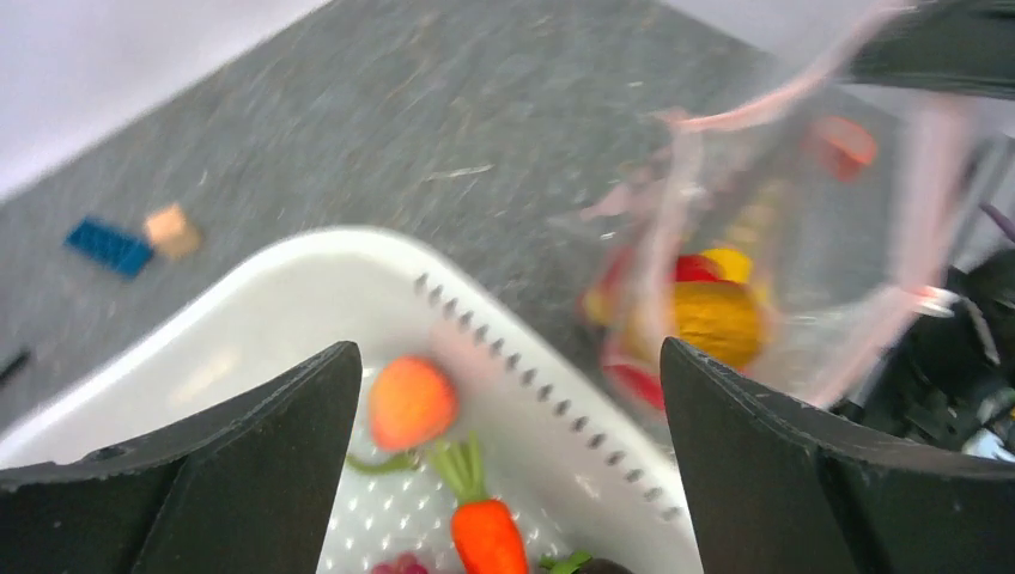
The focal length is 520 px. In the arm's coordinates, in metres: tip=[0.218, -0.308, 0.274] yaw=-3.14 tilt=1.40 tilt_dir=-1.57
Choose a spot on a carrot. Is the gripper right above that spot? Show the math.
Carrot: at (485, 539)
Spot straight below the gripper: (509, 491)
Error right in the image ≈ -0.015 m
Error up in the image ≈ -0.035 m
Image right, in the arm's axes = (cos(yaw), sin(yaw)) = (cos(-3.14), sin(-3.14)) = (-1.000, -0.002)
Image up, in the arm's axes = (-sin(yaw), cos(yaw)) = (0.002, -1.000)
Move = error right × image right + error up × image up = -0.015 × (-1.000, -0.002) + (-0.035) × (0.002, -1.000) = (0.015, 0.035) m
New position = tip + move = (0.218, -0.308) + (0.015, 0.035) = (0.233, -0.273) m
Distance to move = √(0.015² + 0.035²) = 0.038 m
Lined up (within 0.02 m)? 0.038 ≥ 0.02, so no
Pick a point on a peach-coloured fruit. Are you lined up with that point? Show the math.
Peach-coloured fruit: at (411, 403)
Spot straight below the gripper: (509, 491)
Error right in the image ≈ -0.067 m
Error up in the image ≈ 0.049 m
Image right, in the arm's axes = (cos(yaw), sin(yaw)) = (cos(-3.14), sin(-3.14)) = (-1.000, -0.002)
Image up, in the arm's axes = (-sin(yaw), cos(yaw)) = (0.002, -1.000)
Move = error right × image right + error up × image up = -0.067 × (-1.000, -0.002) + 0.049 × (0.002, -1.000) = (0.067, -0.049) m
New position = tip + move = (0.218, -0.308) + (0.067, -0.049) = (0.285, -0.357) m
Distance to move = √(0.067² + (-0.049)²) = 0.083 m
Lined up (within 0.02 m)? 0.083 ≥ 0.02, so no
